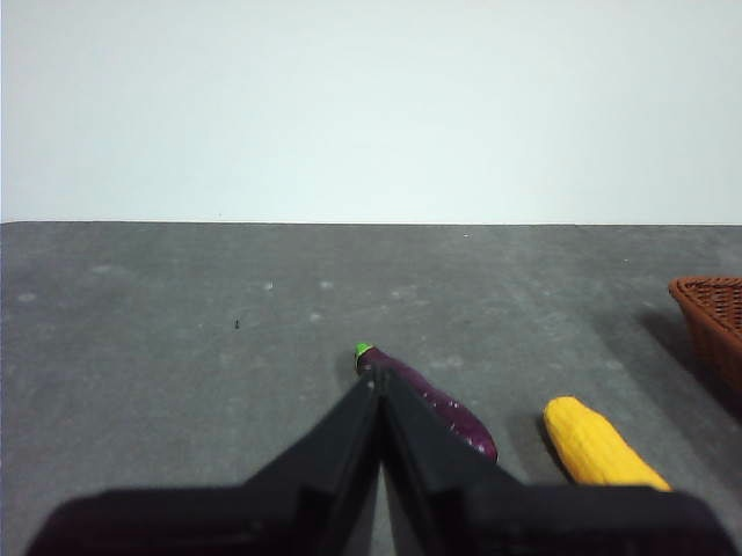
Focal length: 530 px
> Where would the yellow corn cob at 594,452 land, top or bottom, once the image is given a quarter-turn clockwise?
bottom
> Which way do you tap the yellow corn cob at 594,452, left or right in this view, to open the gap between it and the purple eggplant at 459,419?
right
